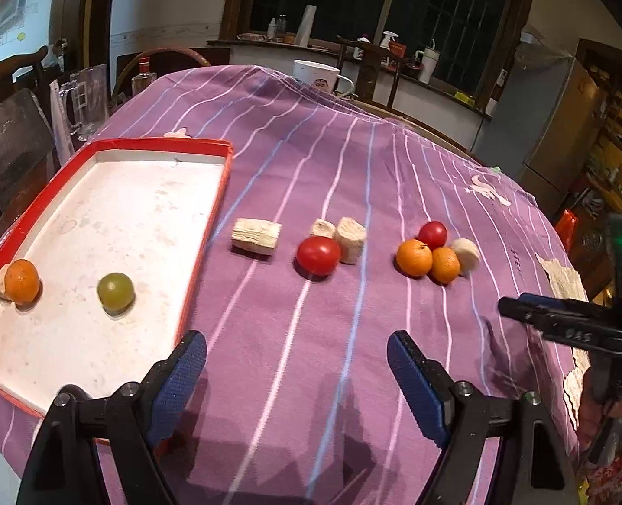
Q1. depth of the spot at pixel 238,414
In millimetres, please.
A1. 127 millimetres

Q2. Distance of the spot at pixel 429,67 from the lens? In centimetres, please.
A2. 128.6 centimetres

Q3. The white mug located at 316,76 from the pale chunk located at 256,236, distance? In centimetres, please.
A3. 45.5 centimetres

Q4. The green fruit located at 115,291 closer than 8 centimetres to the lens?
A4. No

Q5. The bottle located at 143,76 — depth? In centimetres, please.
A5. 43.5 centimetres

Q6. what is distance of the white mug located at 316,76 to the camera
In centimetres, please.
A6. 47.1 centimetres

